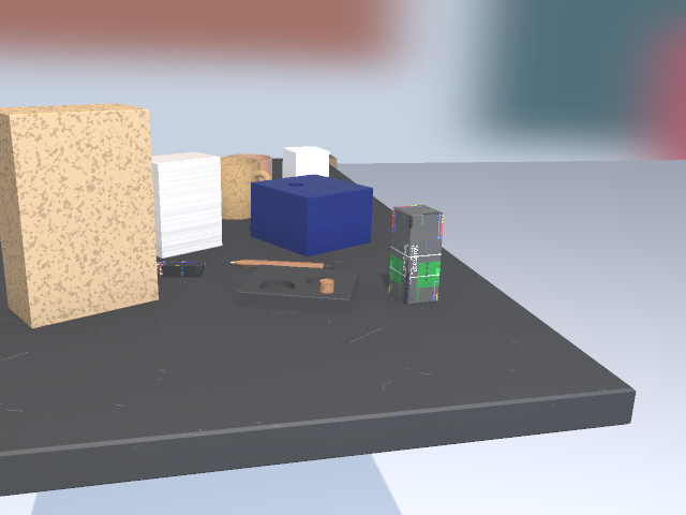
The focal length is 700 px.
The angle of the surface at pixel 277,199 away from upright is 0 degrees.
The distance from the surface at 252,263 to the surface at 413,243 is 0.20 metres.
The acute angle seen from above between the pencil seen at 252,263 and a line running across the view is 4 degrees.
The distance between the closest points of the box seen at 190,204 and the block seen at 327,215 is 0.05 metres.
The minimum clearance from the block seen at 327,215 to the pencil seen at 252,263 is 0.04 metres.
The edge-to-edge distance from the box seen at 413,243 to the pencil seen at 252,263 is 0.08 metres.
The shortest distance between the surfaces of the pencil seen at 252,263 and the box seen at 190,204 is 0.07 metres.
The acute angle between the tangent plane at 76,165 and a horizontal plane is 90 degrees.
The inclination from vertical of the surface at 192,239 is 0 degrees.
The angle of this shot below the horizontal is 17 degrees.
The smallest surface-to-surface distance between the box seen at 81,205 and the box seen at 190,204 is 0.08 metres.
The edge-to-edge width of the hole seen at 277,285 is 0.03 metres.
